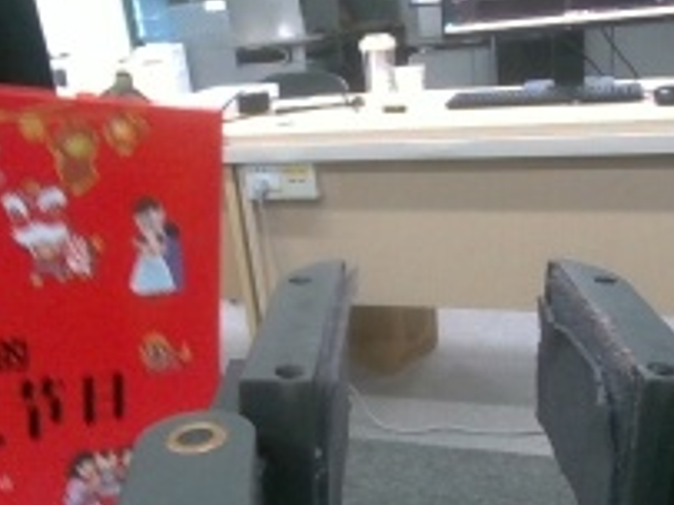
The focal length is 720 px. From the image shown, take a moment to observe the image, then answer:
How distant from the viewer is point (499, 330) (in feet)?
7.255

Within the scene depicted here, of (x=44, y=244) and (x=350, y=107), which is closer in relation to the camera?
(x=44, y=244)

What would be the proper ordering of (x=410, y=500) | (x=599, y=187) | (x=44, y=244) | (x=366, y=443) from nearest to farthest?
(x=44, y=244) < (x=599, y=187) < (x=410, y=500) < (x=366, y=443)

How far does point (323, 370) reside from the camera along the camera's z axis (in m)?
0.077

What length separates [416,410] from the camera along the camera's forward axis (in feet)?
6.044

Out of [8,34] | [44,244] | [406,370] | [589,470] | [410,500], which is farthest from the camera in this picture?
[406,370]

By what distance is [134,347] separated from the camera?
231 millimetres

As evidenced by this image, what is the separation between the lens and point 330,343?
0.270 ft

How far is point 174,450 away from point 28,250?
0.527 ft

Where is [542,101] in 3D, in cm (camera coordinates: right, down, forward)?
(47.4, -34.6, 163.7)

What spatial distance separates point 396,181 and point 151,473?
149.7 centimetres

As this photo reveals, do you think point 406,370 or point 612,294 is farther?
point 406,370

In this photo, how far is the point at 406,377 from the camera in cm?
201.8

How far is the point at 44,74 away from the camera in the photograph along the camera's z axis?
1.334m

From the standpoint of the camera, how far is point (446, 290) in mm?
1609

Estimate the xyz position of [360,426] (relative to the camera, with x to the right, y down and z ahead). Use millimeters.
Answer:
(61, 439, 1809)

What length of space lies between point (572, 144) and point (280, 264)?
2.387 ft

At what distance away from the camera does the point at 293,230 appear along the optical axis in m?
1.683

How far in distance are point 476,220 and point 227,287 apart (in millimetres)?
655

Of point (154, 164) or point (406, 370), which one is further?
point (406, 370)

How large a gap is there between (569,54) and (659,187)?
58.9 cm

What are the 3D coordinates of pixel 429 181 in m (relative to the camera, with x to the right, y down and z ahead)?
(0.198, -0.150, 1.519)

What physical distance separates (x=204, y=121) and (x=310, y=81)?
7.294ft
